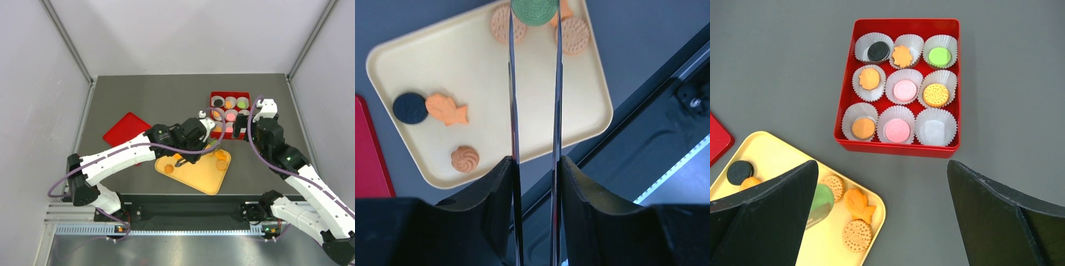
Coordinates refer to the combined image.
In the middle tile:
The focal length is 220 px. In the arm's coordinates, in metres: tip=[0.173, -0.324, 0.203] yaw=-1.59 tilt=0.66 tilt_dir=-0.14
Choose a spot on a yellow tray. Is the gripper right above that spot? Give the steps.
Yellow tray: at (521, 100)
Going straight down, the gripper lands at: (526, 119)
Gap right in the picture: about -0.006 m
Gap up in the picture: about 0.031 m
Picture right, in the arm's axes = (cos(yaw), sin(yaw)) = (cos(-1.59), sin(-1.59)) = (-0.019, -1.000)
Picture up, in the arm's axes = (-sin(yaw), cos(yaw)) = (1.000, -0.019)
Move = gap right * picture right + gap up * picture up = -0.006 * (-0.019, -1.000) + 0.031 * (1.000, -0.019) = (0.031, 0.005) m
New position = tip + move = (0.173, -0.324) + (0.031, 0.005) = (0.204, -0.319) m
Length of the move = sqrt(0.031^2 + 0.005^2) = 0.031 m
Lined up (within 0.02 m)? 0.031 >= 0.02, so no
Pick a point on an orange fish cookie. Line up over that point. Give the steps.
Orange fish cookie: at (446, 109)
Going straight down, the gripper lands at: (526, 119)
Gap right in the picture: about -0.112 m
Gap up in the picture: about 0.020 m
Picture right, in the arm's axes = (cos(yaw), sin(yaw)) = (cos(-1.59), sin(-1.59)) = (-0.019, -1.000)
Picture up, in the arm's axes = (-sin(yaw), cos(yaw)) = (1.000, -0.019)
Move = gap right * picture right + gap up * picture up = -0.112 * (-0.019, -1.000) + 0.020 * (1.000, -0.019) = (0.022, 0.112) m
New position = tip + move = (0.173, -0.324) + (0.022, 0.112) = (0.195, -0.212) m
Length of the move = sqrt(0.022^2 + 0.112^2) = 0.114 m
Already lined up (within 0.02 m)? 0.114 >= 0.02, so no
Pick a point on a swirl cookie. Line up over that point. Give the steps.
Swirl cookie: at (465, 158)
Going straight down, the gripper lands at: (526, 119)
Gap right in the picture: about -0.094 m
Gap up in the picture: about -0.056 m
Picture right, in the arm's axes = (cos(yaw), sin(yaw)) = (cos(-1.59), sin(-1.59)) = (-0.019, -1.000)
Picture up, in the arm's axes = (-sin(yaw), cos(yaw)) = (1.000, -0.019)
Move = gap right * picture right + gap up * picture up = -0.094 * (-0.019, -1.000) + (-0.056) * (1.000, -0.019) = (-0.054, 0.095) m
New position = tip + move = (0.173, -0.324) + (-0.054, 0.095) = (0.119, -0.229) m
Length of the move = sqrt((-0.054)^2 + 0.095^2) = 0.109 m
Already lined up (within 0.02 m)? 0.109 >= 0.02, so no
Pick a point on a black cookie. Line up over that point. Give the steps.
Black cookie: at (411, 107)
Going straight down, the gripper lands at: (526, 119)
Gap right in the picture: about -0.163 m
Gap up in the picture: about 0.024 m
Picture right, in the arm's axes = (cos(yaw), sin(yaw)) = (cos(-1.59), sin(-1.59)) = (-0.019, -1.000)
Picture up, in the arm's axes = (-sin(yaw), cos(yaw)) = (1.000, -0.019)
Move = gap right * picture right + gap up * picture up = -0.163 * (-0.019, -1.000) + 0.024 * (1.000, -0.019) = (0.027, 0.163) m
New position = tip + move = (0.173, -0.324) + (0.027, 0.163) = (0.200, -0.161) m
Length of the move = sqrt(0.027^2 + 0.163^2) = 0.165 m
Already lined up (within 0.02 m)? 0.165 >= 0.02, so no
